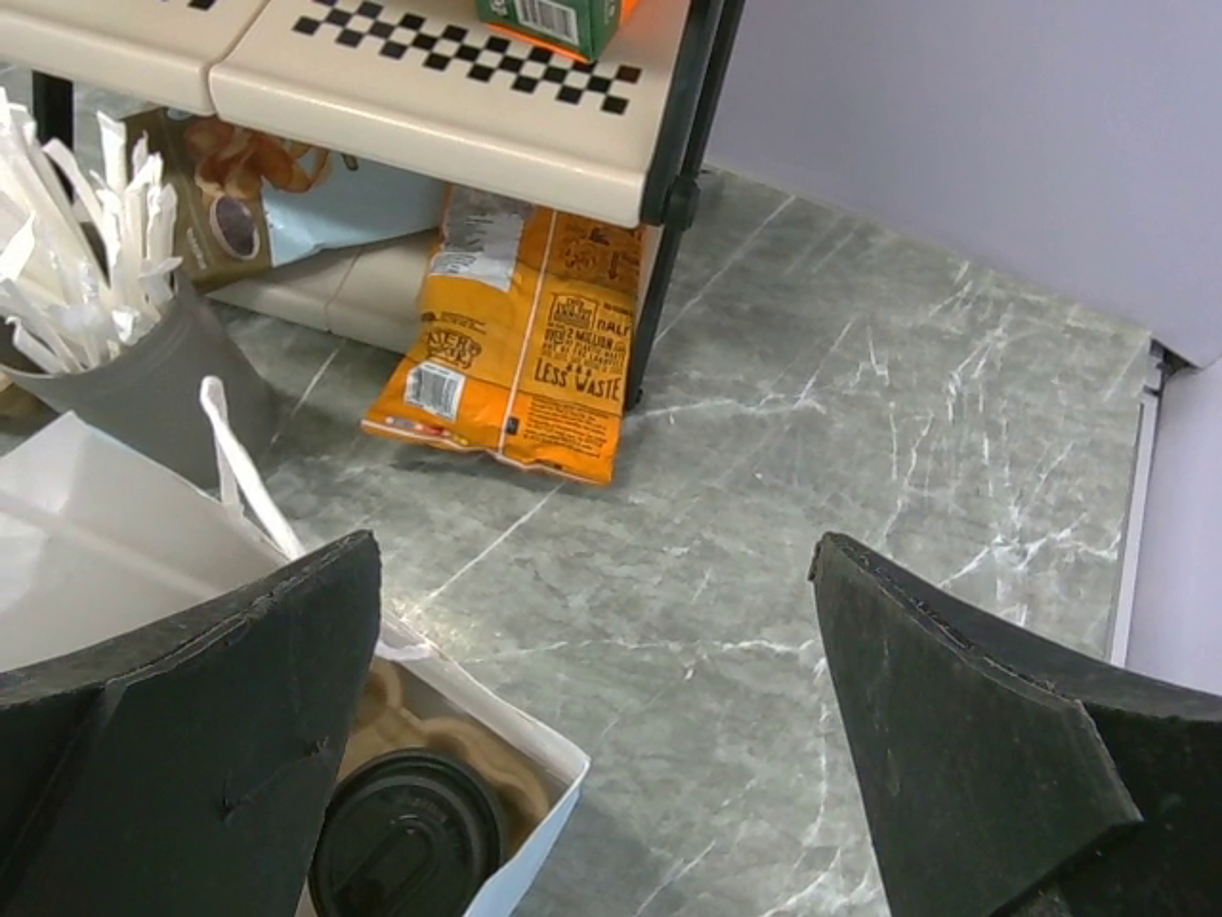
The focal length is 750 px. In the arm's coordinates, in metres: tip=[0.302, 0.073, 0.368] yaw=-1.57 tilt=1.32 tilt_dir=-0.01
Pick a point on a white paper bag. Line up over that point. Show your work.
White paper bag: pixel (111, 545)
Going straight down, the gripper lands at: (595, 727)
Error right in the picture ≈ -0.191 m
Error up in the picture ≈ 0.044 m
Picture right, in the arm's axes = (cos(yaw), sin(yaw)) = (cos(-1.57), sin(-1.57)) = (0.001, -1.000)
Picture up, in the arm's axes = (-sin(yaw), cos(yaw)) = (1.000, 0.001)
Move = error right × picture right + error up × picture up = -0.191 × (0.001, -1.000) + 0.044 × (1.000, 0.001) = (0.044, 0.191) m
Goal = tip + move = (0.302, 0.073) + (0.044, 0.191) = (0.346, 0.264) m
Length of the move = √(0.044² + 0.191²) = 0.196 m
Lined up already (within 0.02 m)? 0.196 ≥ 0.02, so no
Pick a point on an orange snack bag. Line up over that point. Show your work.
Orange snack bag: pixel (516, 367)
Going straight down, the gripper lands at: (595, 727)
Error right in the picture ≈ -0.059 m
Error up in the picture ≈ 0.225 m
Picture right, in the arm's axes = (cos(yaw), sin(yaw)) = (cos(-1.57), sin(-1.57)) = (0.001, -1.000)
Picture up, in the arm's axes = (-sin(yaw), cos(yaw)) = (1.000, 0.001)
Move = error right × picture right + error up × picture up = -0.059 × (0.001, -1.000) + 0.225 × (1.000, 0.001) = (0.225, 0.059) m
Goal = tip + move = (0.302, 0.073) + (0.225, 0.059) = (0.527, 0.132) m
Length of the move = √(0.225² + 0.059²) = 0.233 m
Lined up already (within 0.02 m)? 0.233 ≥ 0.02, so no
